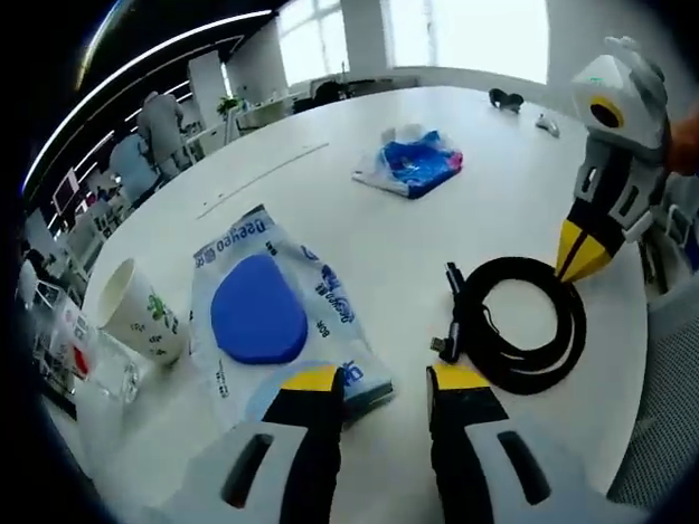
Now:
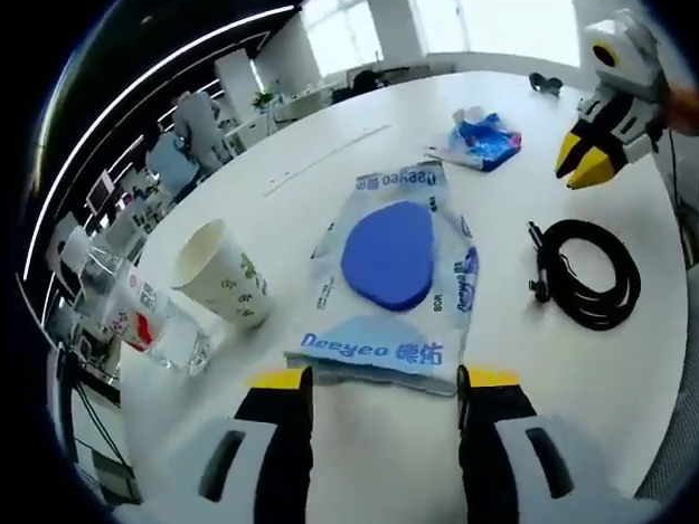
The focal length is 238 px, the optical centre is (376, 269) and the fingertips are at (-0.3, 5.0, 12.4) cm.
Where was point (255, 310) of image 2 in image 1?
[166, 349]
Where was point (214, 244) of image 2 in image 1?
[123, 288]
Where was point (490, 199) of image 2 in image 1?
[412, 231]
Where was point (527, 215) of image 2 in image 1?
[452, 250]
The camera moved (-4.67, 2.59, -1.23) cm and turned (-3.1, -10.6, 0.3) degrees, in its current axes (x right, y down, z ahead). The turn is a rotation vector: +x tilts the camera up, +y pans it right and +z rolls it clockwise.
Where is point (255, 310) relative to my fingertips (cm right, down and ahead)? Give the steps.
Match in image 1: (166, 349)
Lens distortion: too large to triangulate
Estimated depth ≈ 17.5 cm
Right of the camera ≈ -10.0 cm
Down from the camera ≈ 3.4 cm
Offset = (right, down, depth) - fingertips = (-10.0, 3.4, 17.5) - (-0.3, 5.0, 12.4) = (-9.7, -1.6, 5.1) cm
Is that point where the fingertips would close? no
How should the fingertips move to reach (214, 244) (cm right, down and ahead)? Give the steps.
Match in image 1: (123, 288)
Lens distortion: too large to triangulate
Estimated depth ≈ 16.9 cm
Right of the camera ≈ -14.1 cm
Down from the camera ≈ -2.2 cm
Offset = (right, down, depth) - fingertips = (-14.1, -2.2, 16.9) - (-0.3, 5.0, 12.4) = (-13.8, -7.2, 4.5) cm
Is that point where the fingertips would close? no
